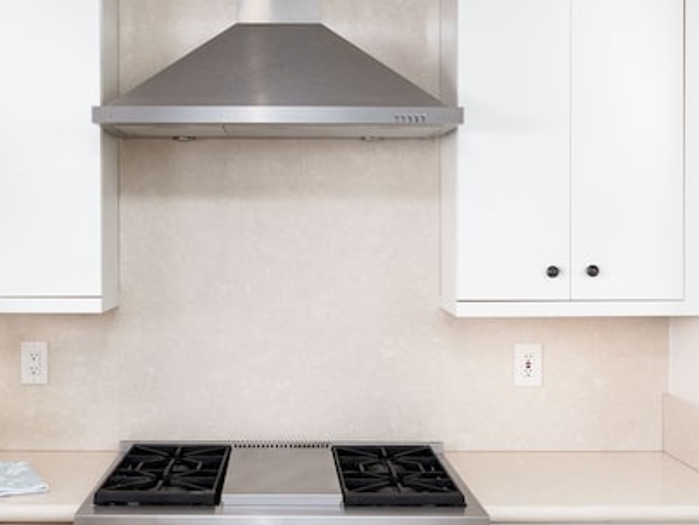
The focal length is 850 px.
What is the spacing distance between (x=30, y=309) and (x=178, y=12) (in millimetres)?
955

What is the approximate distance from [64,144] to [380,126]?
807mm

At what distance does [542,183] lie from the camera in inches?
88.6

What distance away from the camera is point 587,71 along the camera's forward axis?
225 cm

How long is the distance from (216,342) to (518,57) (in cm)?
115

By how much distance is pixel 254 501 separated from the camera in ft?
6.51

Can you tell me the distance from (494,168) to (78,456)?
4.61ft

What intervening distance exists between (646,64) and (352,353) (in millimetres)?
1110

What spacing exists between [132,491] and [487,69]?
4.48ft

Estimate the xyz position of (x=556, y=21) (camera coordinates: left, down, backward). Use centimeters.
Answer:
(-53, -62, -224)

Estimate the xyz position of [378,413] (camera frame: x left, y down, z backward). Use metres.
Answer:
(-0.08, 0.44, -2.53)

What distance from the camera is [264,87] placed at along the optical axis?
207cm

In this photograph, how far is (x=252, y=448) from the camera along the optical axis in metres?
2.43

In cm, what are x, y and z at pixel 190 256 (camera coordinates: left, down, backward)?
(47, -2, -248)

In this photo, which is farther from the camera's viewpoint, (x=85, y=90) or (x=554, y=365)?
(x=554, y=365)

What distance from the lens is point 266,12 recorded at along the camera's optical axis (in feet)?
7.34

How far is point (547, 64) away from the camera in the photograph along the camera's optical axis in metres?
2.24

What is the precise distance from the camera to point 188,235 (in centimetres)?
247

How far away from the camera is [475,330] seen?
8.38 feet

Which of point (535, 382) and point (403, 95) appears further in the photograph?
point (535, 382)

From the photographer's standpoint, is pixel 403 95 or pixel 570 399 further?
pixel 570 399
